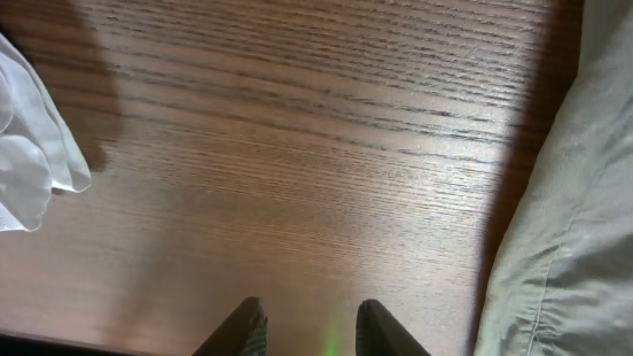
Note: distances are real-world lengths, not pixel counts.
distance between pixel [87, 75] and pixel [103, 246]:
0.128 m
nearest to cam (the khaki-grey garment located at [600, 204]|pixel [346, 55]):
pixel [346, 55]
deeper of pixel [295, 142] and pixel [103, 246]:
pixel [103, 246]
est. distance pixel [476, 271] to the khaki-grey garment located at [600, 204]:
0.071 m
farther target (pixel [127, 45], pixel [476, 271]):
pixel [476, 271]
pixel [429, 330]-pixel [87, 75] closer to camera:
pixel [87, 75]
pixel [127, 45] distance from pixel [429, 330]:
0.248 m
